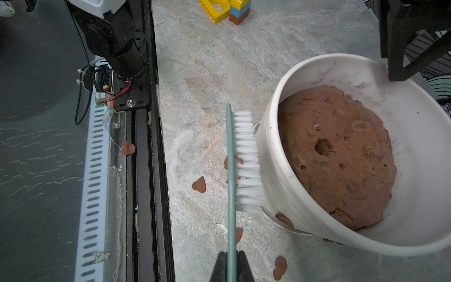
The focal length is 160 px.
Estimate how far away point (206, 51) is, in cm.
35.3
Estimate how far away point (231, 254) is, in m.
0.073
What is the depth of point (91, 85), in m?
0.311
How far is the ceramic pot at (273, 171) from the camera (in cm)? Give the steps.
Real size: about 17.8 cm
Edge pixels: (353, 54), (353, 247)
Size in the image = 247 - 54 = 193 px
Depth = focal length * real size / size in the image = 160 * 17.8 / 193 = 14.8 cm
